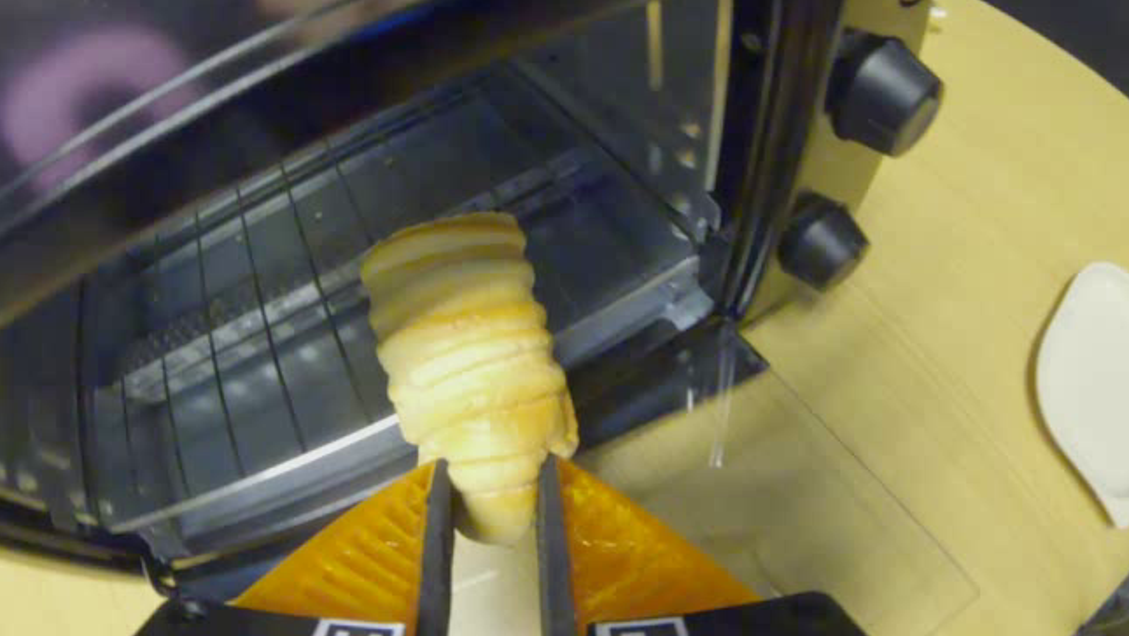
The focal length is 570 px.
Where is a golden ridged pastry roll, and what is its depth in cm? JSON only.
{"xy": [469, 356], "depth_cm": 14.6}
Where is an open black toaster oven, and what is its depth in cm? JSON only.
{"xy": [350, 179], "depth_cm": 29.1}
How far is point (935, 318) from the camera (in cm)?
22.4
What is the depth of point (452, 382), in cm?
14.4
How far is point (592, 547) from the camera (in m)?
0.099
